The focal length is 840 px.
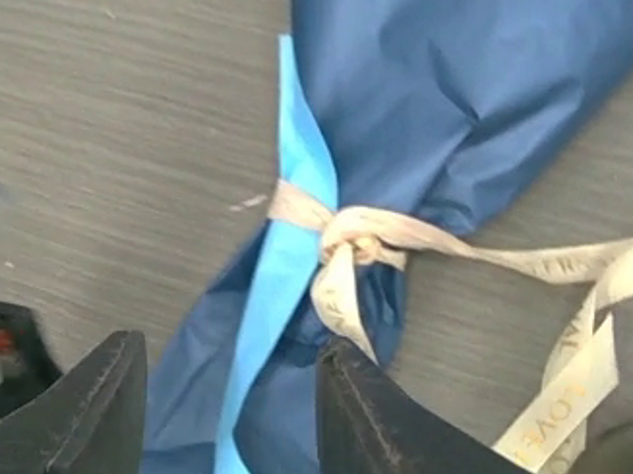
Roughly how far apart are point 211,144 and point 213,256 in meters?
0.075

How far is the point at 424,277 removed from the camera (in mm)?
487

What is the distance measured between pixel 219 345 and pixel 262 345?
0.072 m

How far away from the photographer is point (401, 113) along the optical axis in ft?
1.453

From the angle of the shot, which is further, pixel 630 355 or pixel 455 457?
pixel 630 355

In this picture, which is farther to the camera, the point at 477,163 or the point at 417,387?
the point at 417,387

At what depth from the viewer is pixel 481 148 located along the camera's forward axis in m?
0.432

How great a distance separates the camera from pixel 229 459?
0.379m

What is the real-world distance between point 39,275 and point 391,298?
0.223 m

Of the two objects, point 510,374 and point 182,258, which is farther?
point 182,258

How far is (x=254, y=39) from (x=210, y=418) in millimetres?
248

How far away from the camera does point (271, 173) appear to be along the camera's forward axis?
1.704 feet

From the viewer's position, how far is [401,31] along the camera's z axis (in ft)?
1.462

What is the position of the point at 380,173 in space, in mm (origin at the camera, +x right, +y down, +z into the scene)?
(32, -33, 441)

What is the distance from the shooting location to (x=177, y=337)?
488 millimetres

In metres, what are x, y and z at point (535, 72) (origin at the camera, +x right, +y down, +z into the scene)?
(0.104, -0.079, 0.415)

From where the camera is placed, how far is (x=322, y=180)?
442 millimetres

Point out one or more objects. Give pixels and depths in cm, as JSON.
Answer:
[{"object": "beige ribbon", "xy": [361, 242], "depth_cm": 43.0}]
